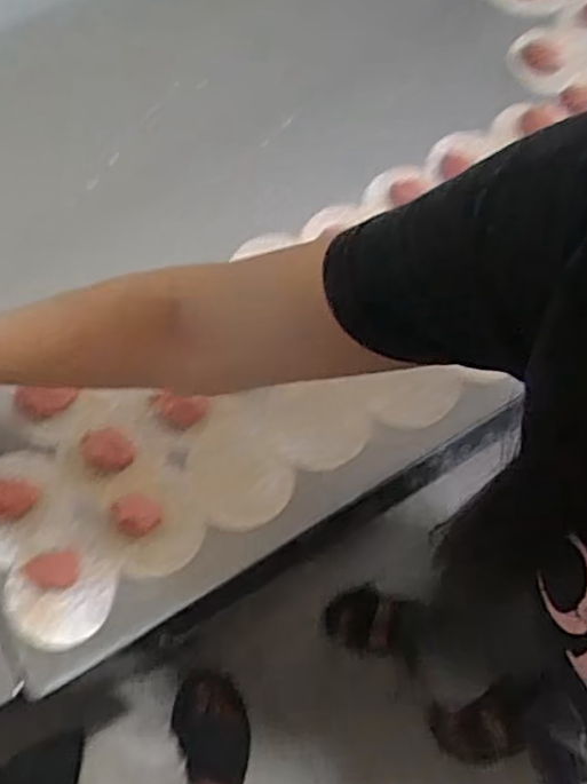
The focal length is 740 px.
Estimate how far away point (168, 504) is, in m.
0.554
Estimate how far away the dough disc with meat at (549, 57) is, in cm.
73.5
